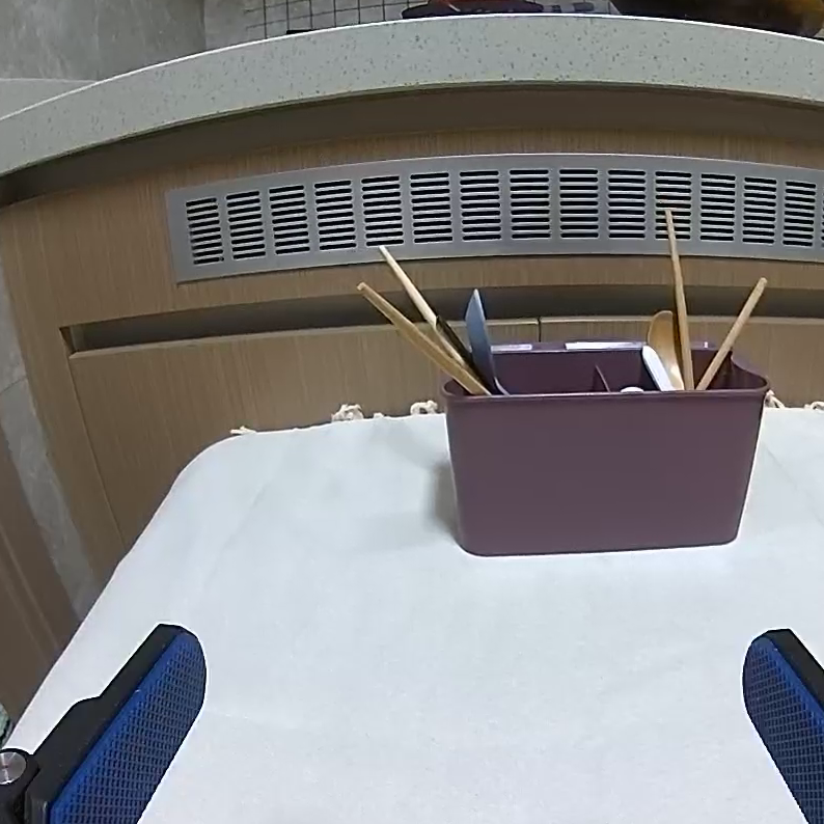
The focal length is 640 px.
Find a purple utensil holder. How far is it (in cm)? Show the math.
Pixel: (558, 466)
Edge pixels: (450, 451), (756, 443)
Size in the image = sqrt((756 - 450)**2 + (451 - 443)**2) = 306 px
Actual size ~ 17.7 cm
Depth = focal length * actual size / size in the image = 640 * 17.7 / 306 = 37.0 cm
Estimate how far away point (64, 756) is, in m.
0.067
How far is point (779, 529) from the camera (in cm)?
38.6
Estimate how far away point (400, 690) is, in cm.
28.8
